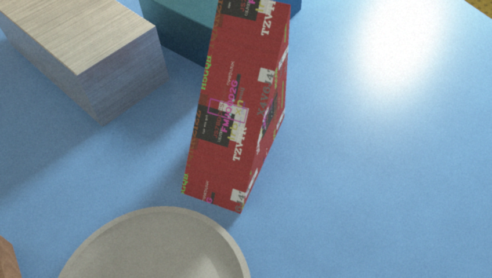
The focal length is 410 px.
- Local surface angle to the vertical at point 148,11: 0 degrees
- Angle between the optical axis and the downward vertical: 37 degrees
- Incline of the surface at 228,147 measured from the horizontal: 49 degrees
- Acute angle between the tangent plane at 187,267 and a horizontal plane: 0 degrees
